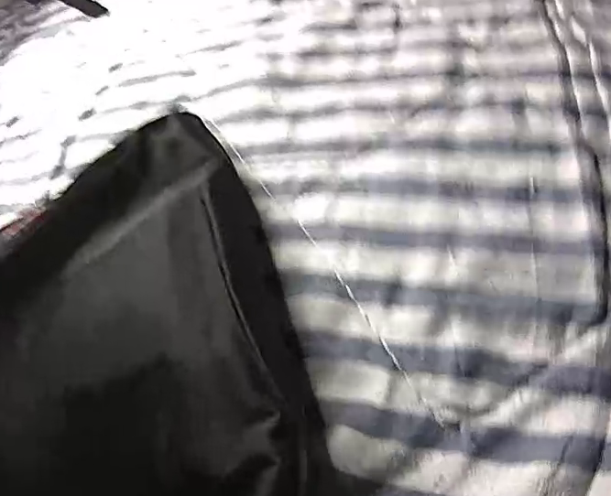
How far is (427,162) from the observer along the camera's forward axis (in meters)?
0.204

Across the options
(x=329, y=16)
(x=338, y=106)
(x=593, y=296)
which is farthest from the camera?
(x=329, y=16)

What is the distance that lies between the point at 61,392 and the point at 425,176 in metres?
0.150

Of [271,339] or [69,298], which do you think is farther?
[69,298]

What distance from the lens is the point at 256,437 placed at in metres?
0.146

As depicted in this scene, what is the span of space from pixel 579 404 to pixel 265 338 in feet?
0.299

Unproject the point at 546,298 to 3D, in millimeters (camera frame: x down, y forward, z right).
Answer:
(11, 157, 70)

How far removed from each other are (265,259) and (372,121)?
7.8cm

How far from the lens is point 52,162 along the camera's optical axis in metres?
0.311

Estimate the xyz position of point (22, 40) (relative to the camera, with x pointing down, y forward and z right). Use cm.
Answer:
(-22.7, 49.6, -26.6)

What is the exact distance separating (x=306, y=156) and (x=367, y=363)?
97 millimetres

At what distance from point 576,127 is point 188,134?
151 mm

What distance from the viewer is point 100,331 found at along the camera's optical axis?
0.191 m

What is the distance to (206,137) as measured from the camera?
231mm

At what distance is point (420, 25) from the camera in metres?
0.260

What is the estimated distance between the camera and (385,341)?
167mm

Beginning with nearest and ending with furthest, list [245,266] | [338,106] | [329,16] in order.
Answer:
1. [245,266]
2. [338,106]
3. [329,16]

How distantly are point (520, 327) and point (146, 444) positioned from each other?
0.386 feet

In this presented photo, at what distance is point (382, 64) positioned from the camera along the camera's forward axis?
24.9 cm

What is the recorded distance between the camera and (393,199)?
0.199m

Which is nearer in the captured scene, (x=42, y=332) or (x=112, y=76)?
(x=42, y=332)

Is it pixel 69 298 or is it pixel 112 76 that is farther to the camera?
pixel 112 76

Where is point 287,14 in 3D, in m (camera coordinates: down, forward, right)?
(-0.137, 0.309, -0.007)
